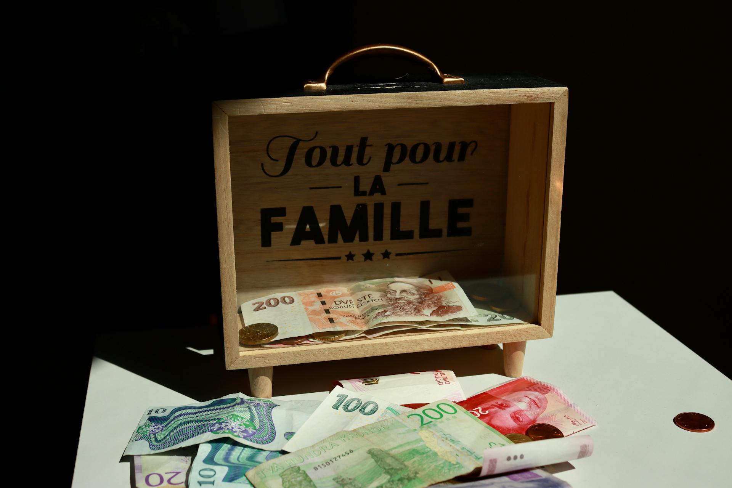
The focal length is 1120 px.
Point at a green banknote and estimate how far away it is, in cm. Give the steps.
Pixel: (221, 424)
Edge pixels: (133, 432), (316, 407)
Apparent size = √((316 - 133)² + (432 - 407)²) = 185 px
Real size ≈ 10.0 cm
Distance = focal length × real size / apparent size = 1120 × 10.0 / 185 = 60.5 cm
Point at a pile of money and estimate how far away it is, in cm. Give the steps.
Pixel: (373, 311)
Edge pixels: (241, 320), (516, 300)
Apparent size = √((516 - 241)² + (320 - 300)²) = 276 px
Real size ≈ 16.2 cm
Distance = focal length × real size / apparent size = 1120 × 16.2 / 276 = 65.7 cm
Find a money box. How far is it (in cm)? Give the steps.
Pixel: (391, 203)
Edge pixels: (218, 223), (561, 179)
Apparent size = √((561 - 218)² + (223 - 179)²) = 346 px
Real size ≈ 20.7 cm
Distance = focal length × real size / apparent size = 1120 × 20.7 / 346 = 67.0 cm
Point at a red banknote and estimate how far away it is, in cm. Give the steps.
Pixel: (527, 406)
Edge pixels: (457, 402), (596, 423)
Apparent size = √((596 - 457)² + (423 - 402)²) = 141 px
Real size ≈ 7.9 cm
Distance = focal length × real size / apparent size = 1120 × 7.9 / 141 = 62.8 cm
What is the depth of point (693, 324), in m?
0.910
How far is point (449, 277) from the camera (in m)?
0.687
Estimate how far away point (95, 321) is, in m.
0.798
